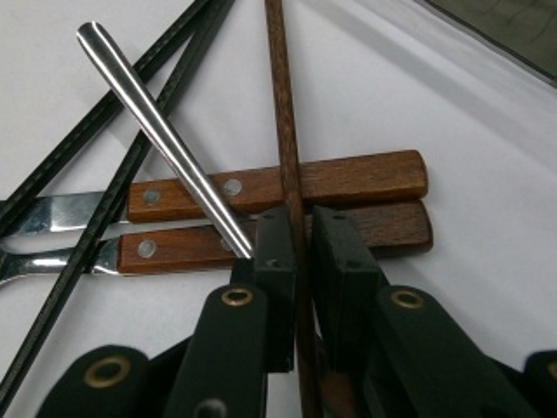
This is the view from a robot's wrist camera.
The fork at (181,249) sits 11.7 centimeters from the camera.
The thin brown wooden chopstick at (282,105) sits 13.2 centimeters from the camera.
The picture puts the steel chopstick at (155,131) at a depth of 10.9 centimeters.
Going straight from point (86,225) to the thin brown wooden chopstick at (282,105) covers 7.9 centimeters.
